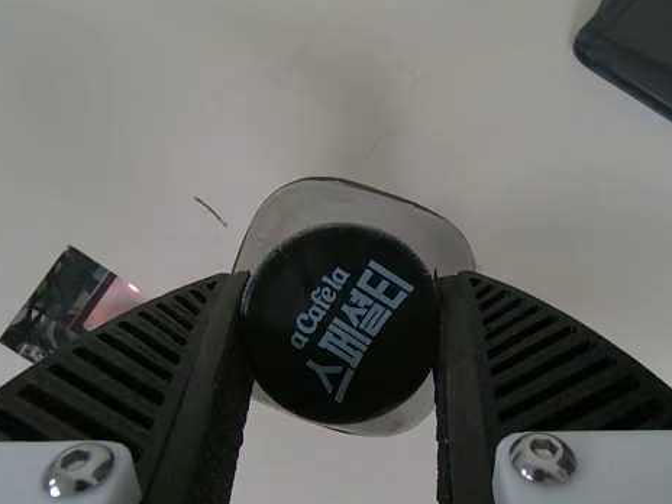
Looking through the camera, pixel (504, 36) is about 31cm away.
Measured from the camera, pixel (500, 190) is 30cm away.
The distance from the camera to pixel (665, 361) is 29cm.
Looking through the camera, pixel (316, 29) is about 31cm away.
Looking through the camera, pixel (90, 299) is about 31cm away.
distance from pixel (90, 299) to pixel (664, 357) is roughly 31cm
